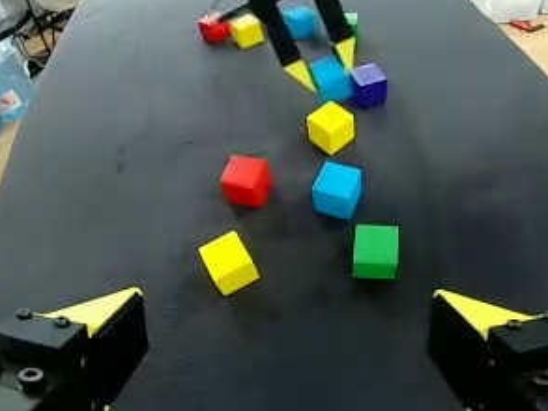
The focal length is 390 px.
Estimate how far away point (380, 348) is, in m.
0.237
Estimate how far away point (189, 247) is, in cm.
31.1
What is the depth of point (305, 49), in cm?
47.9
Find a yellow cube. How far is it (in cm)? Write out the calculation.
Pixel: (232, 269)
Edge pixels: (217, 240), (241, 287)
Span in pixels = √((241 - 217)² + (287 - 240)²) = 53 px
Actual span ≈ 3.8 cm
Depth = focal length · actual span / span in pixels = 390 · 3.8 / 53 = 28.0 cm
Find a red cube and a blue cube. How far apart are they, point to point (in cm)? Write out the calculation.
Red cube: at (249, 176), depth ≈ 31.6 cm
Blue cube: at (339, 182), depth ≈ 30.0 cm
Difference in the image plane ≈ 7.0 cm
Depth difference = 31.6 - 30.0 = 1.6 cm
Straight-line distance = √(difference in the image plane² + depth difference²) = √(7.0² + 1.6²) = 7.2 cm
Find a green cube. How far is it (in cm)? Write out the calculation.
Pixel: (376, 241)
Edge pixels: (375, 226), (375, 279)
Span in pixels = 279 - 226 = 53 px
Actual span ≈ 3.7 cm
Depth = focal length · actual span / span in pixels = 390 · 3.7 / 53 = 27.2 cm
